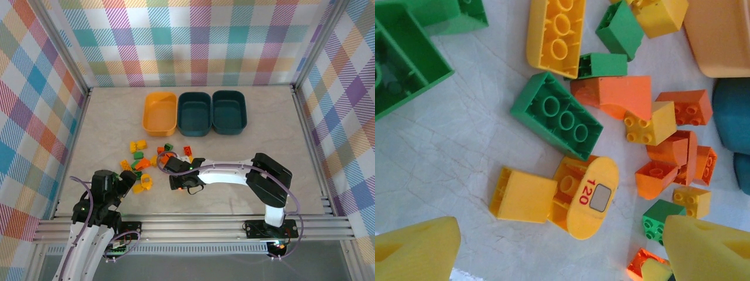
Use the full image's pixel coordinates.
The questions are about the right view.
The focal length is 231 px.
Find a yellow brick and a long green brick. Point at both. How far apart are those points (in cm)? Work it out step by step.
Yellow brick: at (523, 196), depth ≈ 15.0 cm
Long green brick: at (556, 114), depth ≈ 15.6 cm
Gap in the image plane ≈ 5.8 cm
Depth gap = 15.6 − 15.0 = 0.6 cm
Straight-line distance = √(gap in the image plane² + depth gap²) = √(5.8² + 0.6²) = 5.8 cm
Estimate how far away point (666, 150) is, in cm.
23.6
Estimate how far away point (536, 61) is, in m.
0.141
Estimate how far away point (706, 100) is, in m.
0.228
